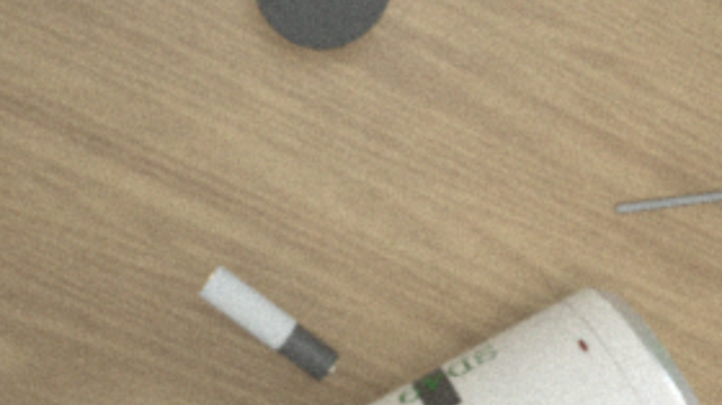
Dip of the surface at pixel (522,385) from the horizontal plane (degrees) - 54 deg
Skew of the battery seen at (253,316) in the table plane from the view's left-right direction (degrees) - 38 deg
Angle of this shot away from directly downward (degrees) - 7 deg
